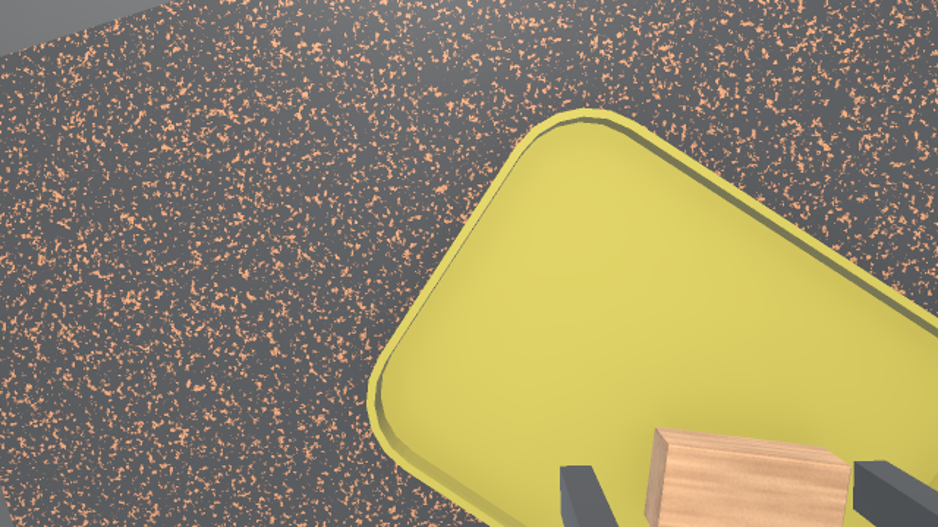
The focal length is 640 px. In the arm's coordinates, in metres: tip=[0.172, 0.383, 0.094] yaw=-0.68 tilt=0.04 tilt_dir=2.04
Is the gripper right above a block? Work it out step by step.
Block: pixel (742, 482)
Spot straight below the gripper: (654, 407)
Gap right in the image ≈ 0.021 m
Gap up in the image ≈ -0.018 m
Image right, in the arm's axes = (cos(yaw), sin(yaw)) = (cos(-0.68), sin(-0.68)) = (0.778, -0.629)
Image up, in the arm's axes = (-sin(yaw), cos(yaw)) = (0.629, 0.778)
Move = gap right · image right + gap up · image up = 0.021 · (0.778, -0.629) + (-0.018) · (0.629, 0.778) = (0.005, -0.027) m
New position = tip + move = (0.172, 0.383) + (0.005, -0.027) = (0.177, 0.356) m
Distance to move = √(0.005² + (-0.027)²) = 0.027 m
Lined up (within 0.02 m)? 0.027 ≥ 0.02, so no
